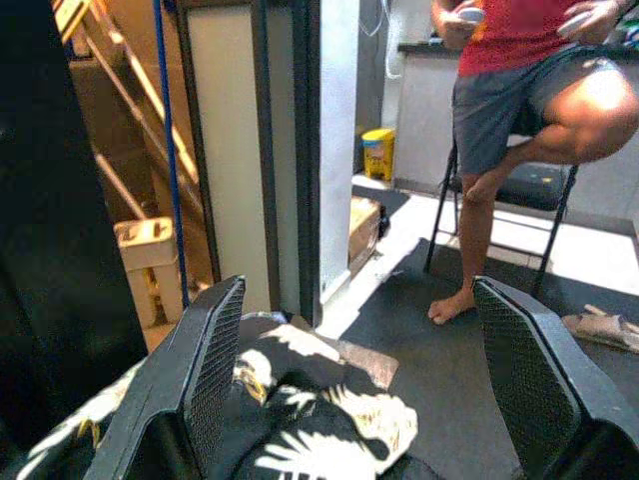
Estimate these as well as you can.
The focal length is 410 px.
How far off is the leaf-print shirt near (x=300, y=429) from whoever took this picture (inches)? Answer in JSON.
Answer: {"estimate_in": 10.3}
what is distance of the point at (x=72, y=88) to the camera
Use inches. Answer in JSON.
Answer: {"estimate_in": 11.4}
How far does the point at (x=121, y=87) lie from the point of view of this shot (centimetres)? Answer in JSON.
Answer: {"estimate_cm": 121.2}
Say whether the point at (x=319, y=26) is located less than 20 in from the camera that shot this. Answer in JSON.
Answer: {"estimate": false}
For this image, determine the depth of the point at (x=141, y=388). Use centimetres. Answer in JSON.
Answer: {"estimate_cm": 7.2}
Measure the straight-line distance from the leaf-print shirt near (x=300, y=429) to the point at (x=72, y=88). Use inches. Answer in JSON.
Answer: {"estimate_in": 11.3}
